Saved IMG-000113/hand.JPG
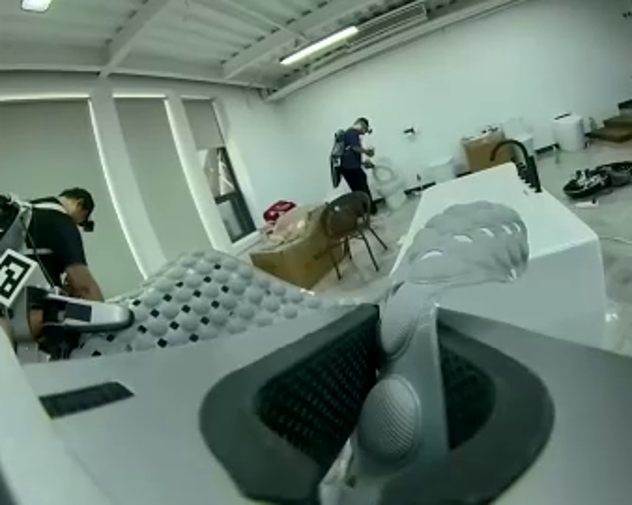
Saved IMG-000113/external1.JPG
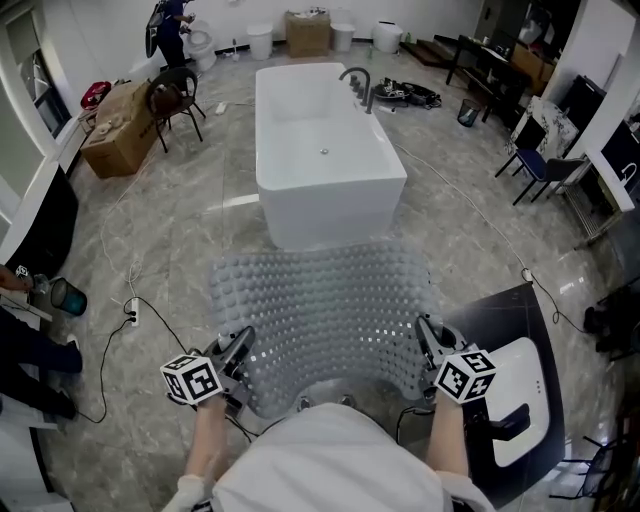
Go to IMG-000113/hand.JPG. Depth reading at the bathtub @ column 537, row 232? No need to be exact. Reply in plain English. Somewhere near 0.8m.
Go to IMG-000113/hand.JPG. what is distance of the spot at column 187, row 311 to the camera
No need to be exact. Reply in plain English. It's about 0.4m away.
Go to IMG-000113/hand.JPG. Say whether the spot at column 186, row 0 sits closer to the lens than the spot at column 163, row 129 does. yes
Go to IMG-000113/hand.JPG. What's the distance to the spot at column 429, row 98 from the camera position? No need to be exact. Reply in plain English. Somewhere near 3.8m.
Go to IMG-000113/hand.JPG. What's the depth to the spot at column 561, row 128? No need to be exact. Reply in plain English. Its depth is about 2.8m.
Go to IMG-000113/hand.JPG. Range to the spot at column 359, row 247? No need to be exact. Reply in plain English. Roughly 3.3m.
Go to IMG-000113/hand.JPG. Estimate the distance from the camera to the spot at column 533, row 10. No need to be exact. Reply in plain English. Maybe 2.4m.
